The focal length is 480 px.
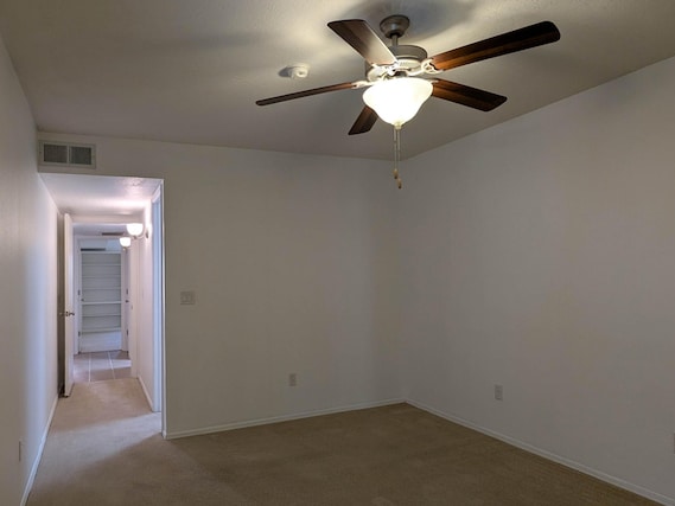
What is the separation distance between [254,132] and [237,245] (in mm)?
1052

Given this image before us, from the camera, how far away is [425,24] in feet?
7.27

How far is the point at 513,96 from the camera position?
323cm

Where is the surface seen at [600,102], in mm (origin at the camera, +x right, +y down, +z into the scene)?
(1682, -962, 3092)

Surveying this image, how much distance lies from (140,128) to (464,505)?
343cm

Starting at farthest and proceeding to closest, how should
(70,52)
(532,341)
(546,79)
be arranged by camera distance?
1. (532,341)
2. (546,79)
3. (70,52)

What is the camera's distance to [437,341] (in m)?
4.53

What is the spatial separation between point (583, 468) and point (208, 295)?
3.11 metres

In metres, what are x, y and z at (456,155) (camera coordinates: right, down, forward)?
(1.06, -0.87, 4.31)

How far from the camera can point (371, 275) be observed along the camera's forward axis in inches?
193

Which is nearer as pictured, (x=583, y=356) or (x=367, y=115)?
(x=367, y=115)

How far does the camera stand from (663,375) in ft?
9.04

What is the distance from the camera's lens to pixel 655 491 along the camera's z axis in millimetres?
2773

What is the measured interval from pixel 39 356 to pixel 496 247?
3681mm

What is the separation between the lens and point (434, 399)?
14.9ft

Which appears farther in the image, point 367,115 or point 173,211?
point 173,211

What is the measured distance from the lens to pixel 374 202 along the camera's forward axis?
4950 millimetres

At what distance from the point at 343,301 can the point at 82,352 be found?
657cm

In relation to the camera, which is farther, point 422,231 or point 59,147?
point 422,231

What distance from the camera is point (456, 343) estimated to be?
14.1 ft

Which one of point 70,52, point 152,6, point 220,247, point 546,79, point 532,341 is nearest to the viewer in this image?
point 152,6

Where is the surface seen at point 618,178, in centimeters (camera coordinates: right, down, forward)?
(174, -46, 300)

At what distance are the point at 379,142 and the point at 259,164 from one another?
1114mm
